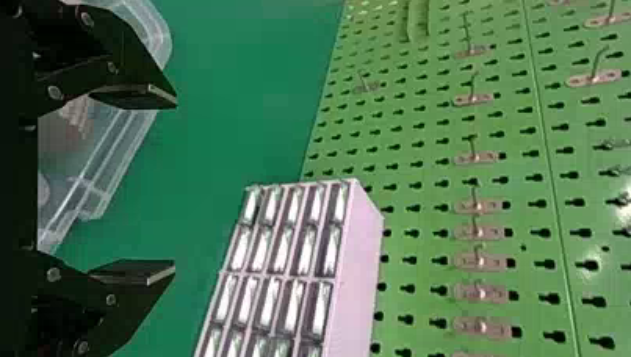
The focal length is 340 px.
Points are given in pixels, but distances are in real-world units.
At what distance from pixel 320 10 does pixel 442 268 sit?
2.562ft

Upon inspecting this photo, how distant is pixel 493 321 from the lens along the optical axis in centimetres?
47.9

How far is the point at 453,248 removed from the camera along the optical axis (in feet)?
1.84

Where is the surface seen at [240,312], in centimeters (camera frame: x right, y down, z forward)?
(-11.2, 19.9, 49.9)

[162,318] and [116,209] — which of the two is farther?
[162,318]

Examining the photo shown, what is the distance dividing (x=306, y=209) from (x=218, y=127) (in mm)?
210

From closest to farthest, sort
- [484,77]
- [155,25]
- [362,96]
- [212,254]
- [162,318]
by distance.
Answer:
[155,25] < [162,318] < [212,254] < [484,77] < [362,96]

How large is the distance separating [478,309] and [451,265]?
0.251 feet

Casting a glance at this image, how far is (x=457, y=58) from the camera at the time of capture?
30.75 inches

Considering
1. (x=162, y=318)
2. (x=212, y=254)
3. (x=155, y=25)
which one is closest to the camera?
(x=155, y=25)

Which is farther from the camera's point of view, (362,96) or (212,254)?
(362,96)

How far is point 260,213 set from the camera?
1.903ft

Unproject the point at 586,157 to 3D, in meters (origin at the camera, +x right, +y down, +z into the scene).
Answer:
(0.442, -0.034, 0.540)

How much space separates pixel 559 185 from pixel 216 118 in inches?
22.84

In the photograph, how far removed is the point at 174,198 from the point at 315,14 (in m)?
0.69

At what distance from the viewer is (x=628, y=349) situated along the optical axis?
0.40 m

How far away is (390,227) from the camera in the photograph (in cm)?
63.4

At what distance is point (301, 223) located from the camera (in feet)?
1.76

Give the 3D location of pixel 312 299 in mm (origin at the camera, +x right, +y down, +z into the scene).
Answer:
(-4, 167, 462)

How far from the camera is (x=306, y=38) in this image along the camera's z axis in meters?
0.89

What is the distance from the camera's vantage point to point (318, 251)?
0.50 metres

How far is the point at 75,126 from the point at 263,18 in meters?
0.57

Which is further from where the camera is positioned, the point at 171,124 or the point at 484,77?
the point at 484,77
